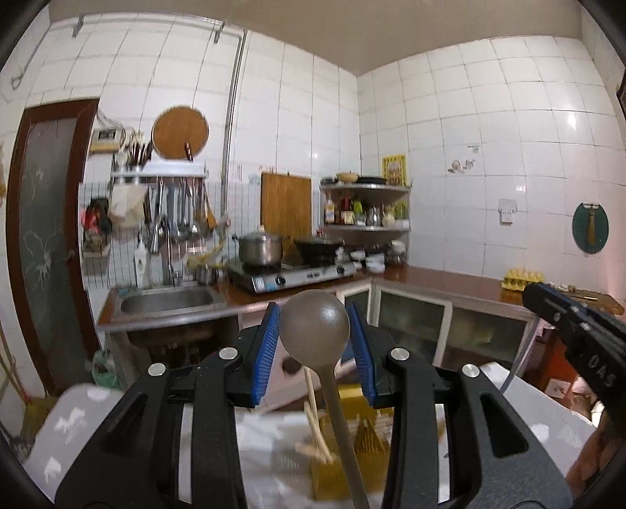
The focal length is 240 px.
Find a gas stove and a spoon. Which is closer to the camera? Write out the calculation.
Gas stove: pixel (257, 280), depth ~ 109.8 cm
Spoon: pixel (313, 327), depth ~ 11.2 cm
Depths: 11.2 < 109.8
Closer: spoon
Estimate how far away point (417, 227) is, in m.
1.865
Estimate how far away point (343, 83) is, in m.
2.036
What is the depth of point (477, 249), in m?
1.477
